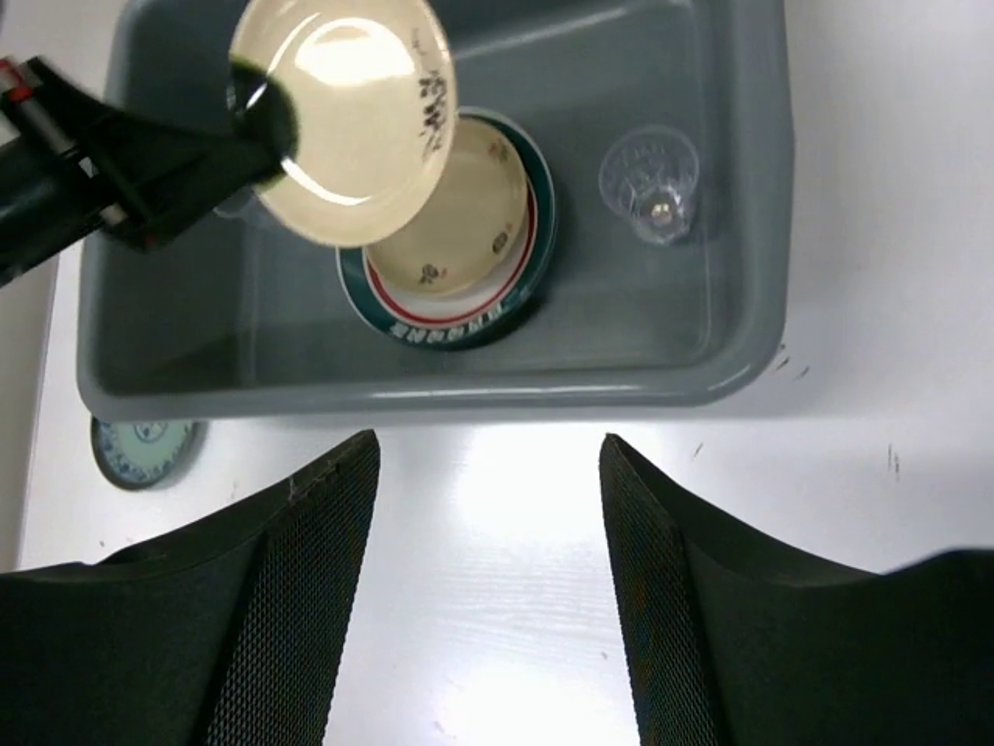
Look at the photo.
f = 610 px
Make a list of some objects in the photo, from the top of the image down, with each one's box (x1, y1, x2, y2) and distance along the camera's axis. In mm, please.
- gray plastic bin: [78, 0, 794, 421], 577 mm
- clear glass cup: [600, 126, 700, 246], 445 mm
- white plate: [367, 194, 537, 328], 490 mm
- small green plate: [90, 418, 200, 491], 634 mm

